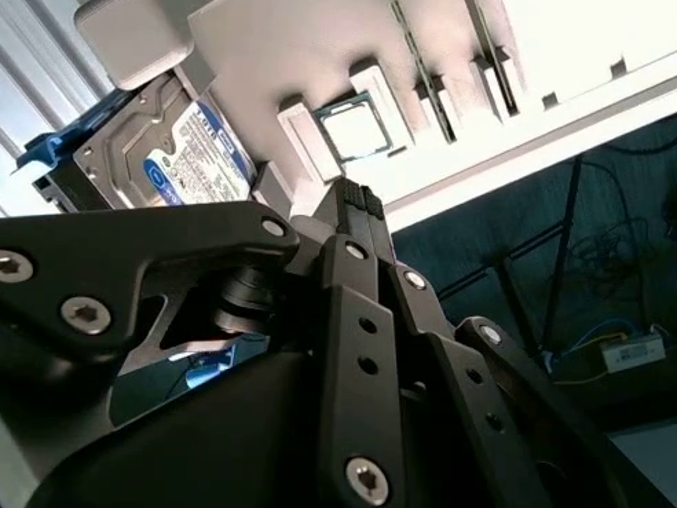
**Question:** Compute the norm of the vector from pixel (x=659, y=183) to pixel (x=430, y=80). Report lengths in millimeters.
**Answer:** Straight line: 1183mm.

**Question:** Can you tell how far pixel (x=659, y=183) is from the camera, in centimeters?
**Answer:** Estimated at 126.9cm.

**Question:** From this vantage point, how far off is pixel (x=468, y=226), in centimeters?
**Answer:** 132.4cm or so.

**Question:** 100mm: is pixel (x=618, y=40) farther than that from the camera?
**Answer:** Yes.

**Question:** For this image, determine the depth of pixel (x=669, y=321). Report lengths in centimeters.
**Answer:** It's about 147.6cm away.

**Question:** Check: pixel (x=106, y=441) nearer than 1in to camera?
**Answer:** No.

